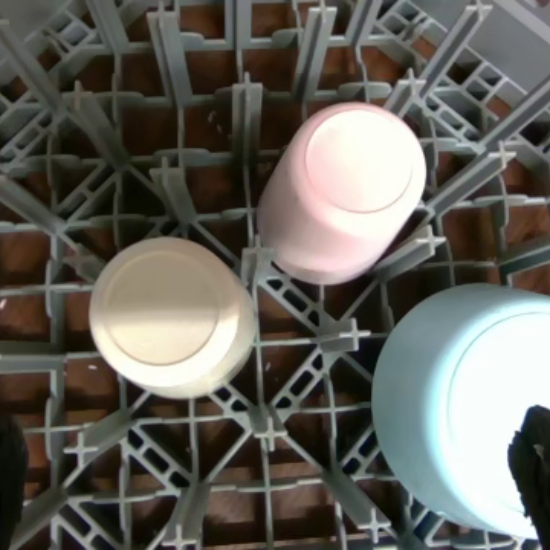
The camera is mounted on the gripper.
After a left-right flip of the picture, where would the white cup at pixel (171, 320) sit relative to the pale pink cup at pixel (346, 185): right or left?
Answer:
right
To line the white cup at pixel (171, 320) up vertically with the pale pink cup at pixel (346, 185) in the picture, must the white cup at pixel (171, 320) slide to the right?
Answer:
yes
